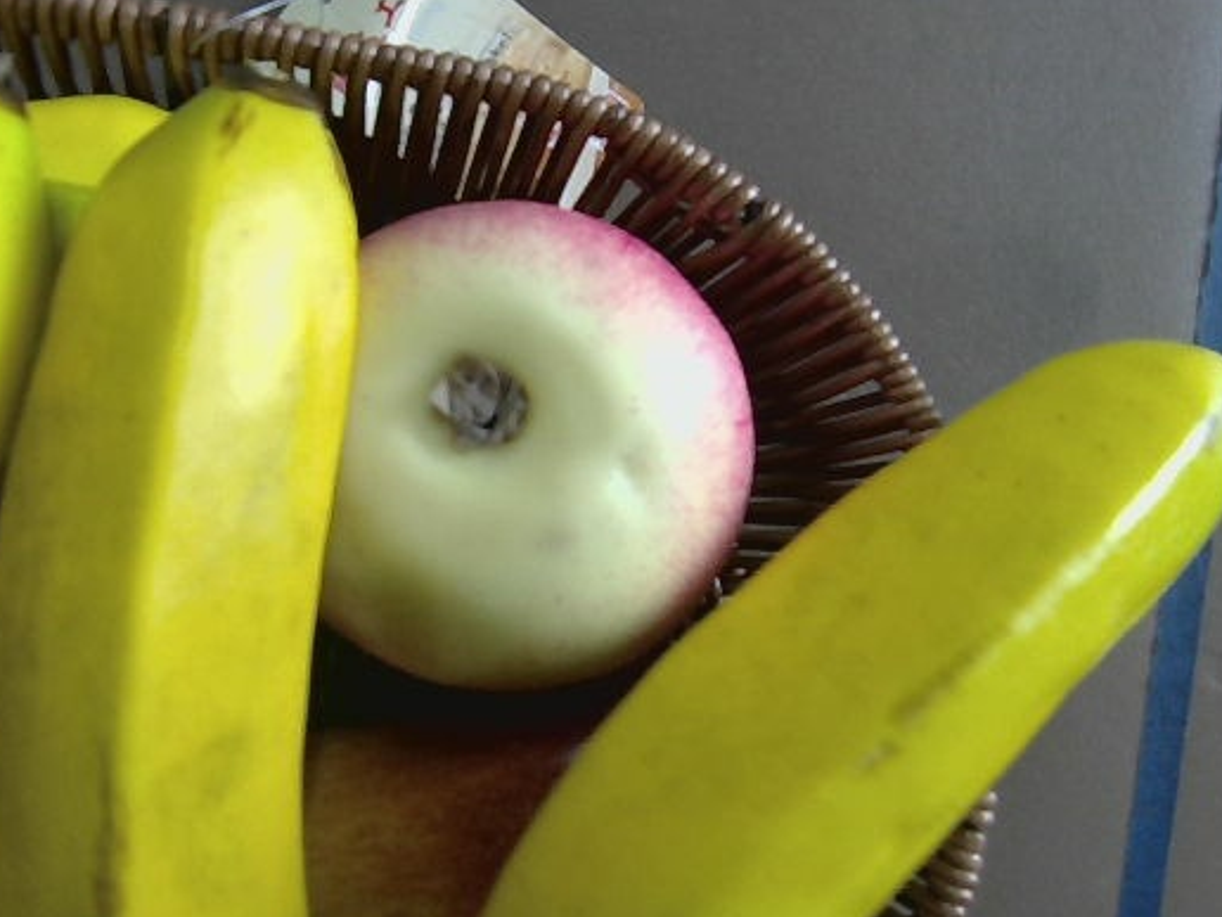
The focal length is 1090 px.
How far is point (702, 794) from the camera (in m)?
0.11
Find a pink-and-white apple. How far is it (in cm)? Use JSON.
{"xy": [545, 479], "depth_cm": 15.2}
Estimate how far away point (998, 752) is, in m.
0.12
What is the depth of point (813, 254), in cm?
19.1
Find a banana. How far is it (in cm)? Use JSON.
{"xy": [787, 764], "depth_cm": 11.1}
